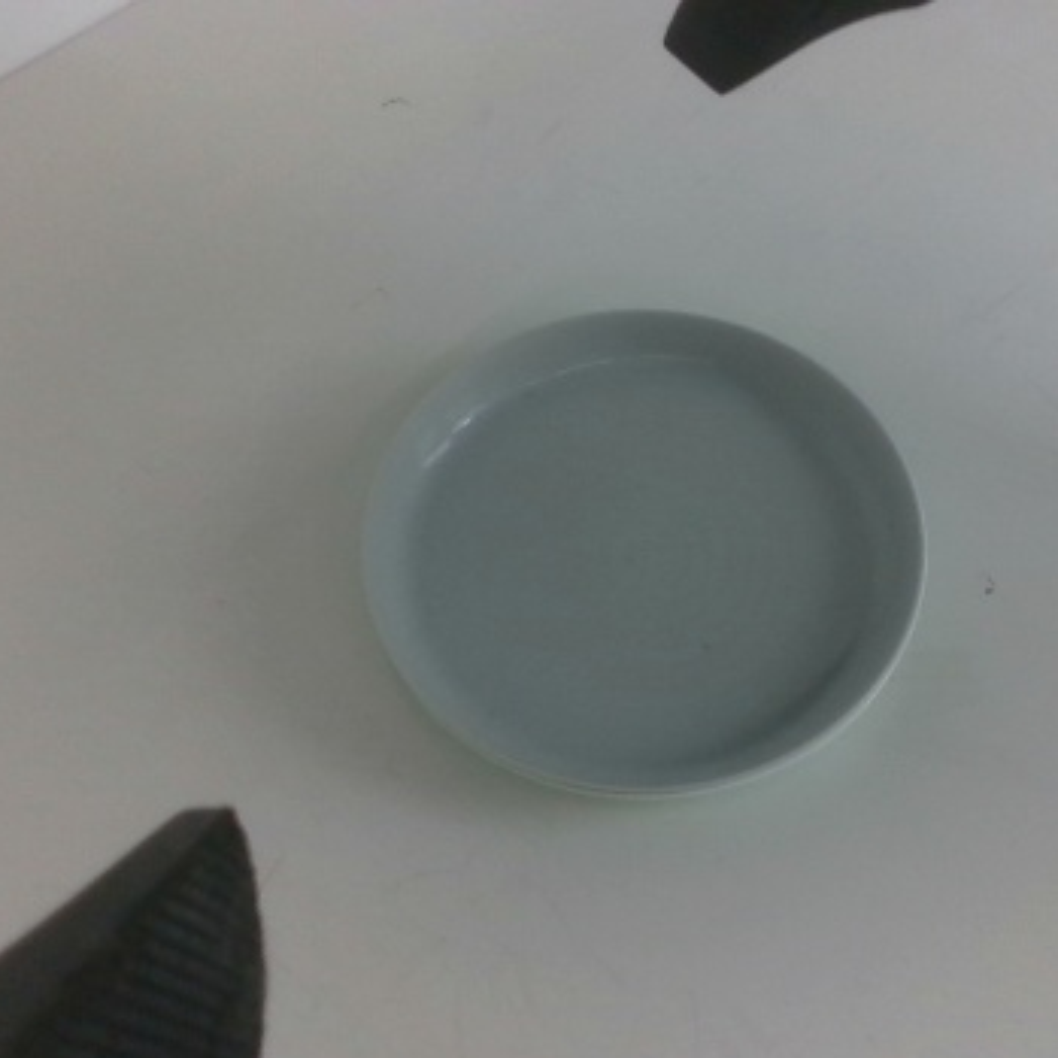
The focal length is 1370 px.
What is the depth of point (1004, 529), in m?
0.49
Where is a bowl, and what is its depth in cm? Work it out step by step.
Pixel: (647, 553)
Endpoints: (362, 554), (923, 554)
Size in the image = 923 - 362 = 561 px
True size ≈ 19.1 cm
Depth = focal length · true size / size in the image = 1370 · 19.1 / 561 = 46.6 cm
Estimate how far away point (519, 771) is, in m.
0.42
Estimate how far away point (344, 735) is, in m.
0.45
